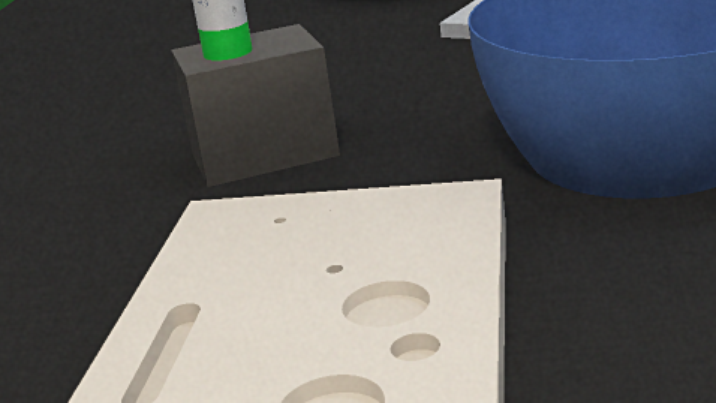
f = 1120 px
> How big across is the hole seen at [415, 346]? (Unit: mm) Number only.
19
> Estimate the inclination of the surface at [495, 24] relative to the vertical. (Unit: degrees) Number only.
7
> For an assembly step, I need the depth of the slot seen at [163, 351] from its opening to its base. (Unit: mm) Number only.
9
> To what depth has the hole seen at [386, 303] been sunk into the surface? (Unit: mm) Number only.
7
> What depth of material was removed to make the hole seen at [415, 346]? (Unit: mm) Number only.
7
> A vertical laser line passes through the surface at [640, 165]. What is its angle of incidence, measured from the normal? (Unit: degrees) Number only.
66
